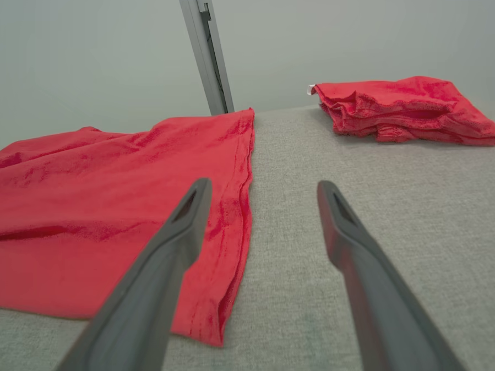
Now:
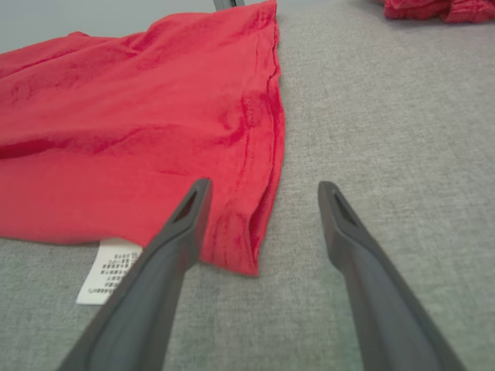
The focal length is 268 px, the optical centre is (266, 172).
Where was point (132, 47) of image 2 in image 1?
[136, 144]
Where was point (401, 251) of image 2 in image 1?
[325, 328]
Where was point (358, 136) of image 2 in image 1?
[304, 235]
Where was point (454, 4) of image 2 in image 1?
[380, 131]
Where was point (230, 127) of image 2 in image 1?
[211, 225]
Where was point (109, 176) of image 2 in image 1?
[112, 260]
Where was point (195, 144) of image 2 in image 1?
hidden
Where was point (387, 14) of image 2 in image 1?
[335, 131]
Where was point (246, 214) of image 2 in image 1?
[217, 300]
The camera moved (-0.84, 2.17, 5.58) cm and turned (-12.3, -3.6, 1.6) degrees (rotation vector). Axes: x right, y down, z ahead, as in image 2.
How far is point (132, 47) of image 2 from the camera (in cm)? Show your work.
In image 1: (136, 144)
Lens distortion: small
Without the rotation = (136, 144) rotated by (12.3, 3.6, -1.6) degrees = (149, 89)
Shift in y = 89 - 47 = 42 px
Pixels from centre = 89 - 172 = -83 px
Depth = (focal length · move down - pixels from centre · move ahead) / shift = (268 · 2.17 - (-83) · 5.58) / 42 = (581.56 - (-463.14)) / 42 = 1044.7 / 42 = 24.9 cm
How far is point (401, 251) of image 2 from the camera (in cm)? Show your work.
In image 1: (325, 328)
Lens distortion: small
Without the rotation = (325, 328) rotated by (12.3, 3.6, -1.6) degrees = (340, 259)
Shift in x = 340 - 401 = -61 px
Pixels from centre = 340 - 266 = 74 px
Depth = (focal length · move right - pixels from centre · move ahead) / shift = (268 · (-0.84) - 74 · 5.58) / (-61) = (-225.12 - 412.92) / (-61) = -638.04 / (-61) = 10.5 cm
